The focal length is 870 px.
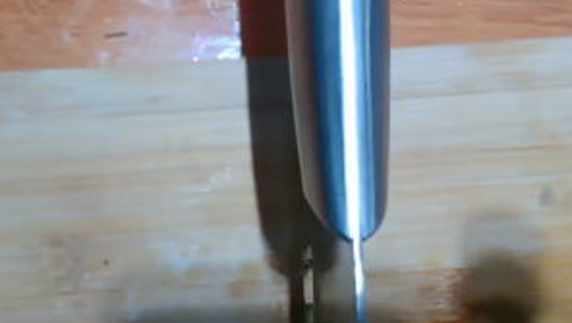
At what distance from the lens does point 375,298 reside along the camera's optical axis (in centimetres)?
29.0

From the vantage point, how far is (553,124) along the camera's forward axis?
0.301m

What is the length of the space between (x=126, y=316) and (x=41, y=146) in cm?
6.3

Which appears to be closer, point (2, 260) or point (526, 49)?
point (2, 260)

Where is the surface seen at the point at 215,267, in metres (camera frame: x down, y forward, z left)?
(0.035, 0.285, 0.023)

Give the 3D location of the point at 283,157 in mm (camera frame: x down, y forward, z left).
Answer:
(-1, 291, 1)

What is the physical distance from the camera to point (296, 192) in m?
0.291

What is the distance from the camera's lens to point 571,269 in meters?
0.298

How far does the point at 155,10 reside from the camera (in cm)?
30.5

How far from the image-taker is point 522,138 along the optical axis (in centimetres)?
29.9

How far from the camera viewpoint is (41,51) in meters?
0.300

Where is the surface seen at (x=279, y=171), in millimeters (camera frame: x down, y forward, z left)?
(3, 290, 2)

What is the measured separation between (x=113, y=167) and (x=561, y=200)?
148mm

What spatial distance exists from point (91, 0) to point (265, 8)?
0.198 feet

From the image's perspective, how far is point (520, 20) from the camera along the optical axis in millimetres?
319

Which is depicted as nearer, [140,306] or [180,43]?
[140,306]

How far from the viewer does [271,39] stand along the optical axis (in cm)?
30.8

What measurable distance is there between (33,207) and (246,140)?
0.073m

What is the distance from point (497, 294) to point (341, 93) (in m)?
0.130
